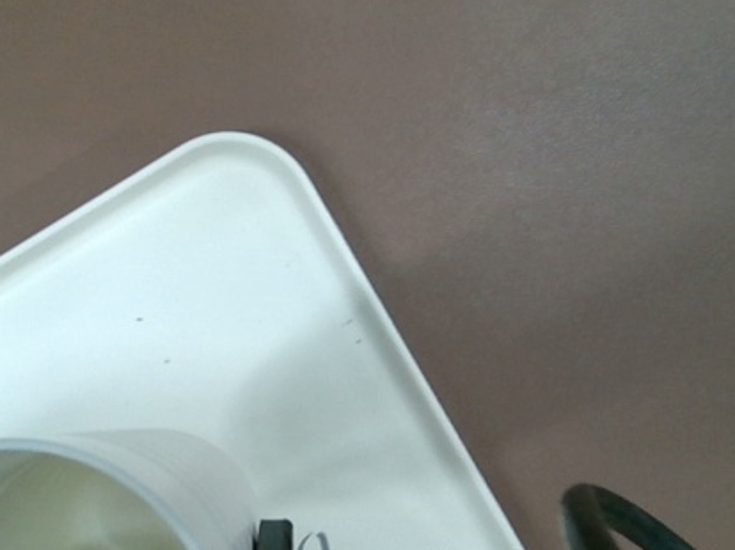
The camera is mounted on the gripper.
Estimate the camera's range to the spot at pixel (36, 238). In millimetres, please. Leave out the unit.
245
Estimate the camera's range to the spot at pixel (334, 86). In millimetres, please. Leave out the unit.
260
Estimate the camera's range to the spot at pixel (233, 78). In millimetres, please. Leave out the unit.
259
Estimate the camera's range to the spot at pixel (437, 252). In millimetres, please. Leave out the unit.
261
